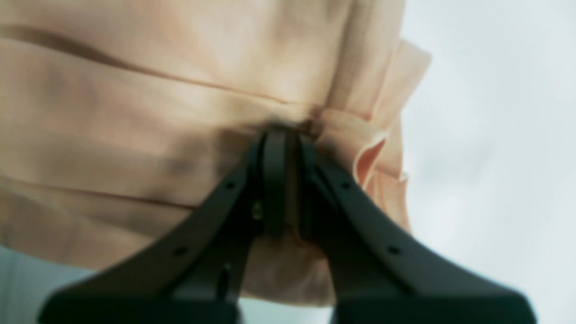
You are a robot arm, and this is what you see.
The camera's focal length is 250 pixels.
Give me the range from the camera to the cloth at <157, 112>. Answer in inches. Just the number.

4.0

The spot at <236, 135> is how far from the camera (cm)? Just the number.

10.9

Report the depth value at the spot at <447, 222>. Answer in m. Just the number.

0.139

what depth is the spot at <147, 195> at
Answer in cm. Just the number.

10.8

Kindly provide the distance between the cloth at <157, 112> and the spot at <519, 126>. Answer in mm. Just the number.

186

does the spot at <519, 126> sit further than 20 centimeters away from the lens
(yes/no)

No

